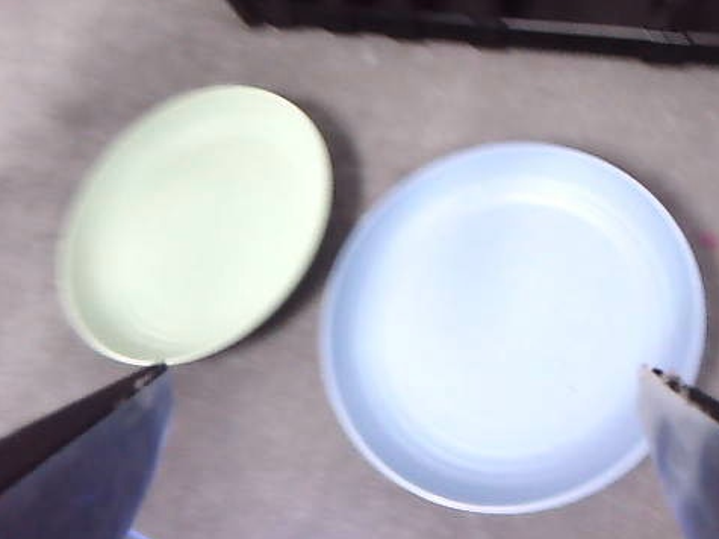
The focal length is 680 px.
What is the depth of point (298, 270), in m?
0.43
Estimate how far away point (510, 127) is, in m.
0.43
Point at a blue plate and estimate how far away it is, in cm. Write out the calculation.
Pixel: (515, 321)
Opposite edges: (404, 488), (614, 166)
Size in the image = √((614 - 404)² + (488 - 166)²) = 384 px
True size ≈ 20.3 cm
Distance = focal length × true size / size in the image = 680 × 20.3 / 384 = 35.9 cm
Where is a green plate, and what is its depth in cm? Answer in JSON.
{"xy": [197, 223], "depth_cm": 47.7}
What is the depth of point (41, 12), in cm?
63.0
